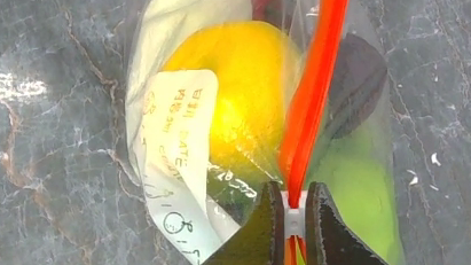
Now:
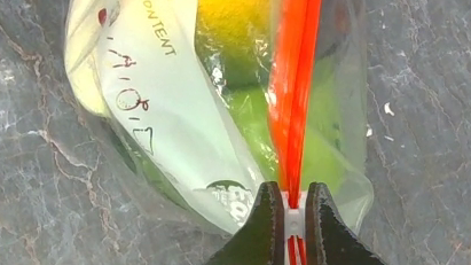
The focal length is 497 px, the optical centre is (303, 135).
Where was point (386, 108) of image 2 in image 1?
[433, 158]
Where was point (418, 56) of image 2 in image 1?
[468, 111]
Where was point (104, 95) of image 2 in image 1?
moved
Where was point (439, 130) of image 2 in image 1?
out of view
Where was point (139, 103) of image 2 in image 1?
moved
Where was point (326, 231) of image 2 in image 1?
on the gripper
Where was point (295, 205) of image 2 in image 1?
on the gripper
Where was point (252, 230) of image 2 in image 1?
on the gripper
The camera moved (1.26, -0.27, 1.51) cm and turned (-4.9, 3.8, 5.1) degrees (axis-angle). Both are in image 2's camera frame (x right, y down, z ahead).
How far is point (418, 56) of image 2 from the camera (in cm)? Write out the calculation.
Same point in image 1: (468, 111)
Lens distortion: small
Without the rotation = (468, 111) rotated by (4.9, -3.8, -5.1) degrees = (429, 56)
Shift in x = 429 - 418 = 11 px
Pixels from centre = 429 - 303 = 126 px
Depth = (focal length * move right - pixels from centre * move ahead) / shift = (497 * 1.26 - 126 * 1.51) / 11 = (626.22 - 190.26) / 11 = 435.96 / 11 = 39.6 cm
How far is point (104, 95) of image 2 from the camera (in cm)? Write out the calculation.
Same point in image 1: it moved, so can't triangulate
Estimated depth ~ 17.7 cm
